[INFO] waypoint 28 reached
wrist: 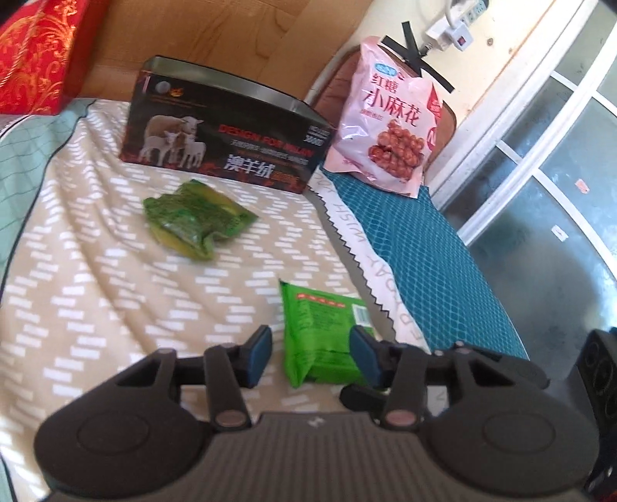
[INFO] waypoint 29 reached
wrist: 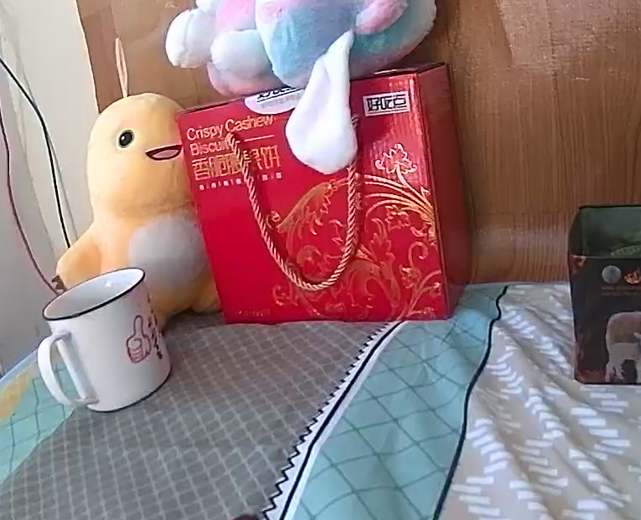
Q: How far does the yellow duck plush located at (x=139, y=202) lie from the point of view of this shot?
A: 541 millimetres
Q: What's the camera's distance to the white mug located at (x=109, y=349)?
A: 459 millimetres
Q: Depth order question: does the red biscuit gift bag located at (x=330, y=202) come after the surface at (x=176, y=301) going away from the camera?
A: no
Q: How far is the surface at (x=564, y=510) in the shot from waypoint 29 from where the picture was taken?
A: 264 millimetres
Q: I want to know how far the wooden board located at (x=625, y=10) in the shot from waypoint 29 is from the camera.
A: 445 millimetres
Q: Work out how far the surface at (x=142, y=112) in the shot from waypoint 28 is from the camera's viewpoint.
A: 181 millimetres
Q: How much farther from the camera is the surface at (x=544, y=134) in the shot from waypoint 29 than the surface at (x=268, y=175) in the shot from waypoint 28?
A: 235 millimetres
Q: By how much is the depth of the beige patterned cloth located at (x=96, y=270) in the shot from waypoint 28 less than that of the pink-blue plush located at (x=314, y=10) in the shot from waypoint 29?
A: 282 millimetres
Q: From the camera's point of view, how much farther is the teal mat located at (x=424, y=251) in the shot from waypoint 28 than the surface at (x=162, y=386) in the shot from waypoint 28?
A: 317 millimetres
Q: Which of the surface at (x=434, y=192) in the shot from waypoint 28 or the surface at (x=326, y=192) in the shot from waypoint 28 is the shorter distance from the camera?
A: the surface at (x=326, y=192) in the shot from waypoint 28
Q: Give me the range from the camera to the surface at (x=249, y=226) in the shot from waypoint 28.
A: 232 millimetres
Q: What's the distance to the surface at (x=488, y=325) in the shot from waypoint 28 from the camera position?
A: 358 millimetres
